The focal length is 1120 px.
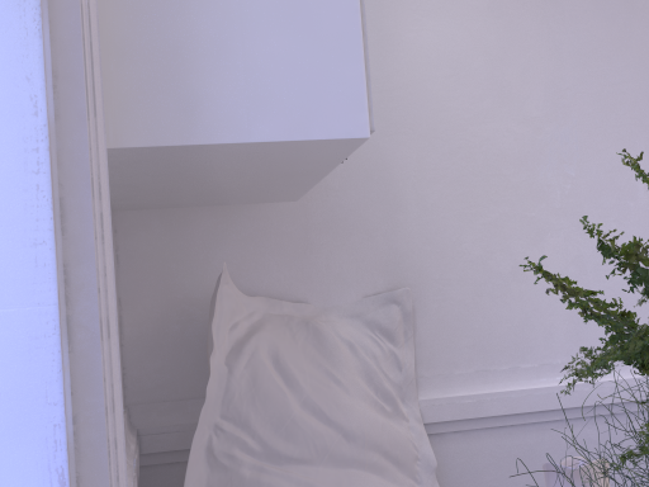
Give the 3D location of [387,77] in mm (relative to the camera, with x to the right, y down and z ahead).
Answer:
(147, -387, 2628)

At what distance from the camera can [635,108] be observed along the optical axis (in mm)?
2720

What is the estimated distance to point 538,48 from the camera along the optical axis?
2.69m

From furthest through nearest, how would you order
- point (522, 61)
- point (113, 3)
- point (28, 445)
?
1. point (522, 61)
2. point (113, 3)
3. point (28, 445)

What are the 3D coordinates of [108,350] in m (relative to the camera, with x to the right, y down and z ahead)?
(-0.26, 0.13, 1.41)

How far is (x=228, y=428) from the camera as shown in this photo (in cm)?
227

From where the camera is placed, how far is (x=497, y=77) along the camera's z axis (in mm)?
2671

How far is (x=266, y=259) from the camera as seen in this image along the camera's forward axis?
8.38ft

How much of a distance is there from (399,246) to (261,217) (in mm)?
324

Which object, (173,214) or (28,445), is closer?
(28,445)

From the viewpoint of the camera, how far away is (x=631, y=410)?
265cm

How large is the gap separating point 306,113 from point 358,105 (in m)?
0.08

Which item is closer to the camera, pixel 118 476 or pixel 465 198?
pixel 118 476

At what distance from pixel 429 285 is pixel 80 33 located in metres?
1.38

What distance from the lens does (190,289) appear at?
8.27 ft

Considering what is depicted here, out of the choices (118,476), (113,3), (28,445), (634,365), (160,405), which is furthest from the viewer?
(160,405)

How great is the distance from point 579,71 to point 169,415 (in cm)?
126

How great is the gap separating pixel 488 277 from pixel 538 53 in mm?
559

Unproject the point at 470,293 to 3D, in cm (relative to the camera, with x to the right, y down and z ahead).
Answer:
(34, 12, 262)

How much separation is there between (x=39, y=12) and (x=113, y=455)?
20.8 inches

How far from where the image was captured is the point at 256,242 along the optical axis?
255 centimetres

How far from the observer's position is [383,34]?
2.64 m
